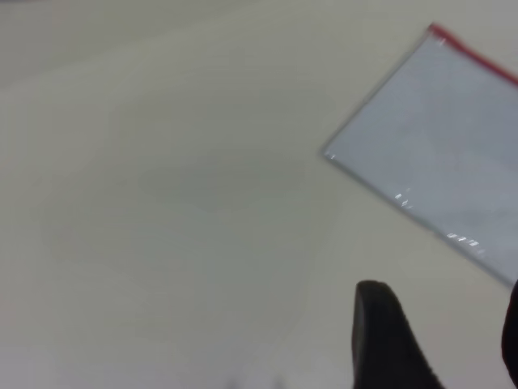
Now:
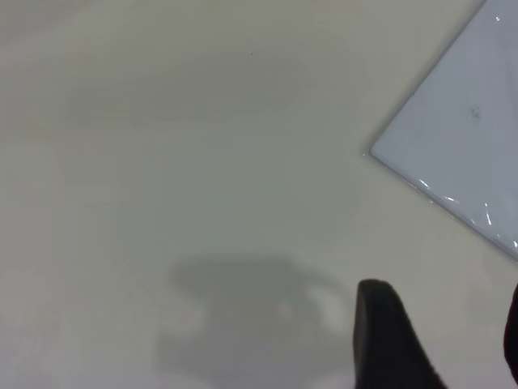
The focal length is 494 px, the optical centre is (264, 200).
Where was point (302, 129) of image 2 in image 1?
[274, 132]
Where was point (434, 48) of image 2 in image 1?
[375, 81]
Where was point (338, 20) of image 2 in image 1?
[304, 59]
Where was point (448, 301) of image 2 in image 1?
[385, 263]
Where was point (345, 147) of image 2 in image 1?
[306, 146]
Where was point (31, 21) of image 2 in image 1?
[72, 49]
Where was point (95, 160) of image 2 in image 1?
[111, 147]
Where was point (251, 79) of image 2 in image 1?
[236, 97]
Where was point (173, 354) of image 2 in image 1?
[161, 295]
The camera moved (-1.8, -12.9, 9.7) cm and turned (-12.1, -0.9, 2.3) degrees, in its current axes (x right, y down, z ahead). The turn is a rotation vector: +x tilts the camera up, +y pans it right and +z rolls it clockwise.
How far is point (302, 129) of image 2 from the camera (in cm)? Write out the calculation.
In image 1: (274, 132)
Lens distortion: small
Without the rotation = (274, 132) rotated by (12.1, 0.9, -2.3) degrees = (277, 20)
Parallax in y = 20 - 129 = -109 px
Pixels from centre = 20 - 200 = -180 px
Depth = (focal length * move down - pixels from centre * move ahead) / parallax = (494 * (-12.9) - (-180) * 9.7) / (-109) = (-6372.6 - (-1746)) / (-109) = -4626.6 / (-109) = 42.4 cm
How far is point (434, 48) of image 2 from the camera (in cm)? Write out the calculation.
In image 1: (375, 81)
Lens distortion: small
Without the rotation = (375, 81) rotated by (12.1, 0.9, -2.3) degrees = (385, -43)
Parallax in y = -43 - 48 = -91 px
Pixels from centre = -43 - 200 = -243 px
Depth = (focal length * move down - pixels from centre * move ahead) / parallax = (494 * (-12.9) - (-243) * 9.7) / (-91) = (-6372.6 - (-2357.1)) / (-91) = -4015.5 / (-91) = 44.1 cm
